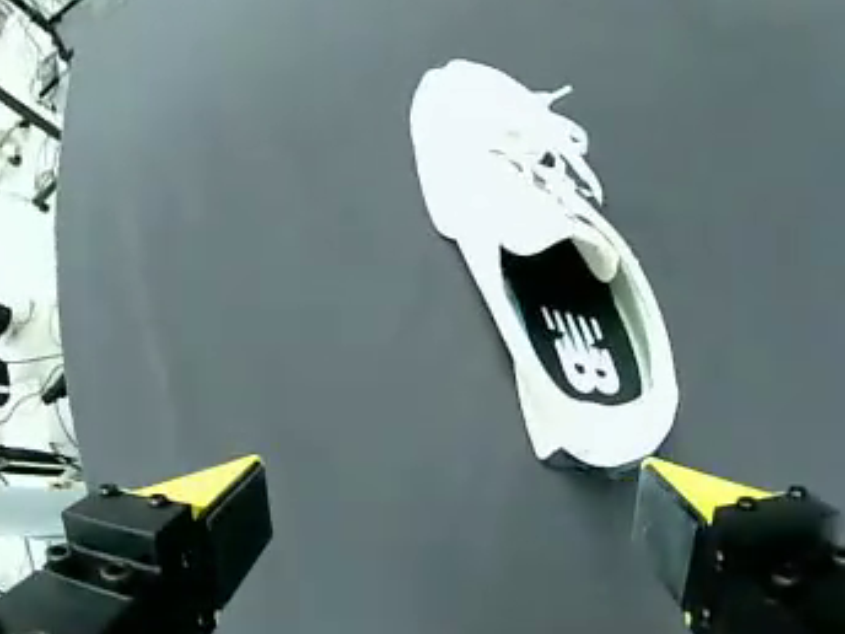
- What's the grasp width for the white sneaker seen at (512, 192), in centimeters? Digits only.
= 7.3
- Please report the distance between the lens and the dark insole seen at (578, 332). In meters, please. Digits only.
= 0.290
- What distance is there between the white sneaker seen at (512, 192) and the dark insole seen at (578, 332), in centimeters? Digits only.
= 9.3
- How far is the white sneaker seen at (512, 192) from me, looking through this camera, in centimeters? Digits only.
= 25.3
